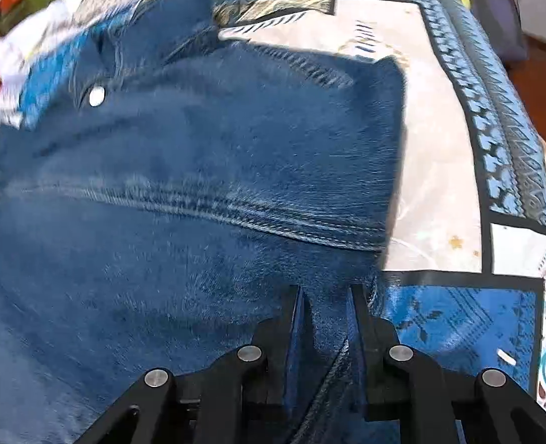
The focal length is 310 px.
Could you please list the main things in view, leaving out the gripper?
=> Denim item, patterned cloth
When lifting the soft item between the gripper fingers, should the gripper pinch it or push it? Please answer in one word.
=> Pinch
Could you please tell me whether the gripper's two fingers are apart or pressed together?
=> Apart
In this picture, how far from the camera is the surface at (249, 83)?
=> From where the picture was taken, the surface at (249, 83) is about 7.0 in away.
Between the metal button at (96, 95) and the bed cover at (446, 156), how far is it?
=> As the crow flies, the bed cover at (446, 156) to the metal button at (96, 95) is 12.0 in.
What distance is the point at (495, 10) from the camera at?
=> In this image, the depth of the point at (495, 10) is roughly 31.2 in.
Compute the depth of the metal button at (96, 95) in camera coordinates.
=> The metal button at (96, 95) has a depth from the camera of 9.9 in.
